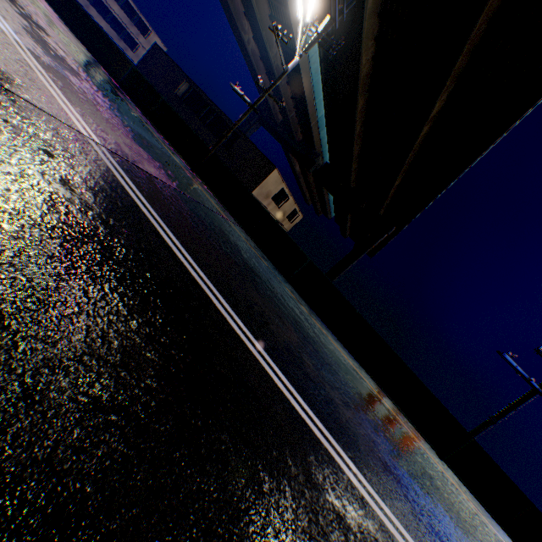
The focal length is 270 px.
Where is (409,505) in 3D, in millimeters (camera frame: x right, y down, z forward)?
(2181, 3689, 4270)

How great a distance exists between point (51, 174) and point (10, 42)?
15.7 ft

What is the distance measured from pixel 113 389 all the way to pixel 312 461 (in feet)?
7.68

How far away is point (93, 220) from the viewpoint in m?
3.01

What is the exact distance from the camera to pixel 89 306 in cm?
209

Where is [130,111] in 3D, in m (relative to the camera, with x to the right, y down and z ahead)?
(-5.83, -6.65, 11.28)

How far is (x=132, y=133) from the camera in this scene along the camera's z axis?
324 inches

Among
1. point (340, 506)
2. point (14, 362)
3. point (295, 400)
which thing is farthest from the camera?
point (295, 400)

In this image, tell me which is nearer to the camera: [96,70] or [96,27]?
[96,70]

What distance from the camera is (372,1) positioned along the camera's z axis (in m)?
16.4

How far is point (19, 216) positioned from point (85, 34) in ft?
66.5

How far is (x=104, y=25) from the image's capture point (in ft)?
135

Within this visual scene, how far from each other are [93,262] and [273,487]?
98.3 inches

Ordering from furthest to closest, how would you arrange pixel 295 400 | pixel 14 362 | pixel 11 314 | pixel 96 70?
pixel 96 70 > pixel 295 400 > pixel 11 314 > pixel 14 362

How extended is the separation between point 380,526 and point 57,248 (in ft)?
14.6

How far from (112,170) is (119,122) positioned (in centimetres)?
461

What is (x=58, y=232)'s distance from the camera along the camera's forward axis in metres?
2.41

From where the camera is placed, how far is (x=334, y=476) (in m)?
3.13

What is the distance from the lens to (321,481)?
2.84 metres

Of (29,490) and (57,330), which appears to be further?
(57,330)

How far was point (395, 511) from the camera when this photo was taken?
3695 mm

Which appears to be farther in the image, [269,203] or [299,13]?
[269,203]

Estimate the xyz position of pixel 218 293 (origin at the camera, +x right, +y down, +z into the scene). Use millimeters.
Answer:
(-850, 360, 4352)
